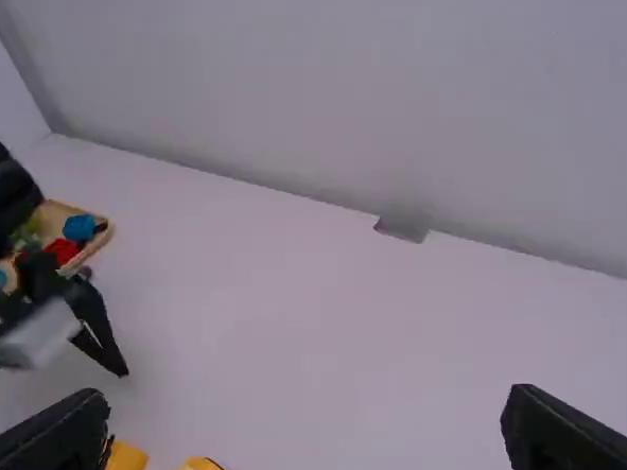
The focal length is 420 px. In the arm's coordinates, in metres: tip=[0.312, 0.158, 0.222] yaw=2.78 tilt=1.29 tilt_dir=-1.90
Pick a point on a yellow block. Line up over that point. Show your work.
Yellow block: at (127, 462)
Spot straight below the gripper: below the picture
Offset right in the picture ~ -0.169 m
Offset up in the picture ~ 0.091 m
Picture right, in the arm's axes = (cos(yaw), sin(yaw)) = (cos(2.78), sin(2.78)) = (-0.935, 0.354)
Picture up, in the arm's axes = (-sin(yaw), cos(yaw)) = (-0.354, -0.935)
Move = offset right * picture right + offset up * picture up = -0.169 * (-0.935, 0.354) + 0.091 * (-0.354, -0.935) = (0.126, -0.145) m
Target = tip + move = (0.312, 0.158) + (0.126, -0.145) = (0.438, 0.013) m
Length of the move = sqrt(0.126**2 + (-0.145)**2) = 0.192 m
Lined up before moving (within 0.02 m)? 0.192 >= 0.02, so no
